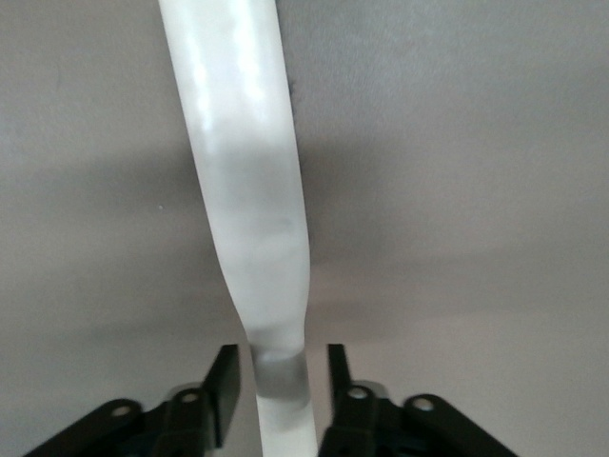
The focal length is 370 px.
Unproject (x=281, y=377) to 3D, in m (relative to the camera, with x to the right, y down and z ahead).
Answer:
(-0.012, 0.070, 0.173)

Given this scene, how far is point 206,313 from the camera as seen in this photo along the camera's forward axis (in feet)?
0.68

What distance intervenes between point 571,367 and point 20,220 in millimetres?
318

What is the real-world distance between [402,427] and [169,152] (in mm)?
152

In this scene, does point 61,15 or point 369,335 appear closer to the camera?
point 61,15

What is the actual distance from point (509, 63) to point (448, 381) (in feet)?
0.57

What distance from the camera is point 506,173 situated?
0.580 ft

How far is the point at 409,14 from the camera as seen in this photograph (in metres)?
0.15

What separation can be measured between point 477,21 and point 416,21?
0.03 m

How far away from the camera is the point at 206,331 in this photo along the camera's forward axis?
212 mm

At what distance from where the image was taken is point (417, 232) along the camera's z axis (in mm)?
188

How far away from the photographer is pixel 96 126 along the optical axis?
175 mm

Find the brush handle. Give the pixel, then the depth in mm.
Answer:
(252, 190), 152 mm

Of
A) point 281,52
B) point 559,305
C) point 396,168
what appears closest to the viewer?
point 281,52

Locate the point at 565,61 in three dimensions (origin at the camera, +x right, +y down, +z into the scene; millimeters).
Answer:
(113, -74, 159)

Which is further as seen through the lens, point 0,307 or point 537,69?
point 0,307

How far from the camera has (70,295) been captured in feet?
0.68

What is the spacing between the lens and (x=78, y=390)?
0.23 meters
